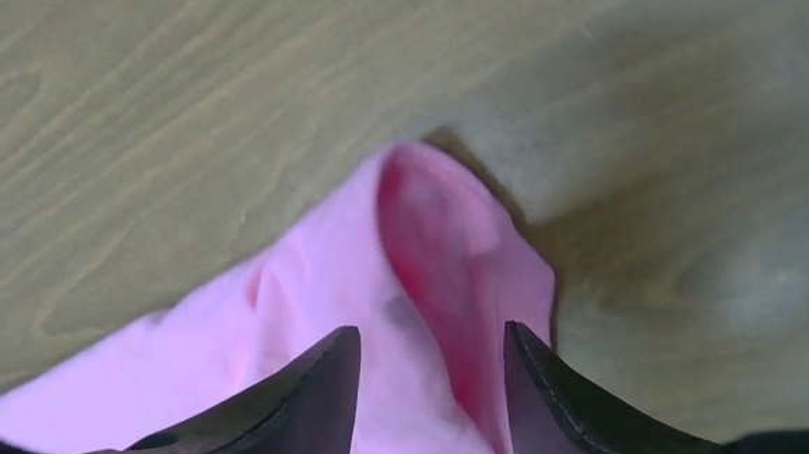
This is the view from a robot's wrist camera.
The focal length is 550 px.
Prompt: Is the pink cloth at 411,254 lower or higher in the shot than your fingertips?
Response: higher

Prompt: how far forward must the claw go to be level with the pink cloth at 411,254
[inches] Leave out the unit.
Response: 1.3

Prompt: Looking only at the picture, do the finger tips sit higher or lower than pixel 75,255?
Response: lower

